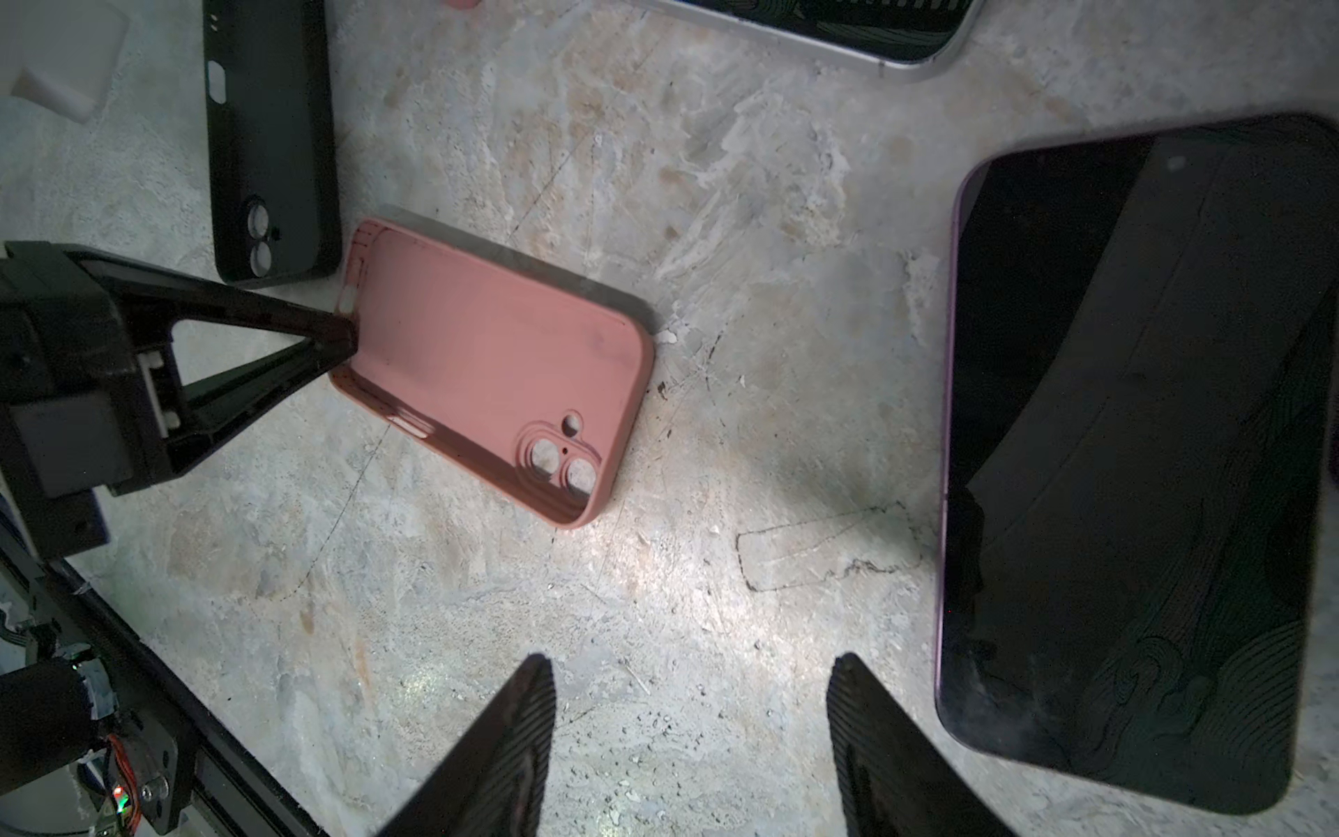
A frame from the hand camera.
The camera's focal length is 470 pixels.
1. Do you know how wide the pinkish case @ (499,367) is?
7.6 cm
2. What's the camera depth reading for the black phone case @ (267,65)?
22.5 cm
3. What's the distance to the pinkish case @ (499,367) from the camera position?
18.7 cm
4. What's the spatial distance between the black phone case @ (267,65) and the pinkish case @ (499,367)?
19.2 cm
